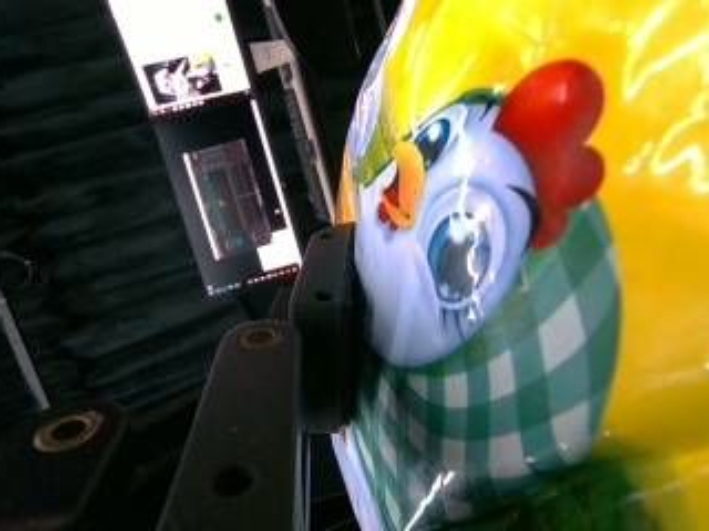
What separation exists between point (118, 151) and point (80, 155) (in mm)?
186

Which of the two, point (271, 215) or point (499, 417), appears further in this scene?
point (271, 215)

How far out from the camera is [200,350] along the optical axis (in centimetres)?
267.2

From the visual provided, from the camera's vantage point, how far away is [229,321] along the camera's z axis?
2647 mm

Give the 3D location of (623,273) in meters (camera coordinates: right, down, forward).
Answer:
(0.029, 0.001, 0.050)

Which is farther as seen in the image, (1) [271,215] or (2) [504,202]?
(1) [271,215]

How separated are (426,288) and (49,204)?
2.908 m

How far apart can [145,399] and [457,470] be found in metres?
2.973

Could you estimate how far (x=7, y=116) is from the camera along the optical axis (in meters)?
2.445

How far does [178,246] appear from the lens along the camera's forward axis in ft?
8.441

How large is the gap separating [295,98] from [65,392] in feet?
7.256

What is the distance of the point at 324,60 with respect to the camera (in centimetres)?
118.2

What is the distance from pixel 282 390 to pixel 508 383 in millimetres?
33

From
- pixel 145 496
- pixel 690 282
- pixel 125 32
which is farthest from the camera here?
pixel 125 32

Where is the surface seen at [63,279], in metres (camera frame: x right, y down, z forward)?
(-1.512, 0.075, 2.585)

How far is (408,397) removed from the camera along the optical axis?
8.1 cm

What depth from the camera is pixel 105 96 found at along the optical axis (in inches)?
95.94

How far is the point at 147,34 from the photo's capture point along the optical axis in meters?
1.725

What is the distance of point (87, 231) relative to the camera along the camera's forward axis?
2548mm

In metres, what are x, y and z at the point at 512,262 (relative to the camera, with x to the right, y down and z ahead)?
(0.021, 0.000, 0.062)

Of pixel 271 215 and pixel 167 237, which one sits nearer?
pixel 271 215

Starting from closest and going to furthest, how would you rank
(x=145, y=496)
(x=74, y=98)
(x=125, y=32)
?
(x=145, y=496) < (x=125, y=32) < (x=74, y=98)

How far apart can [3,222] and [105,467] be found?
9.912 feet
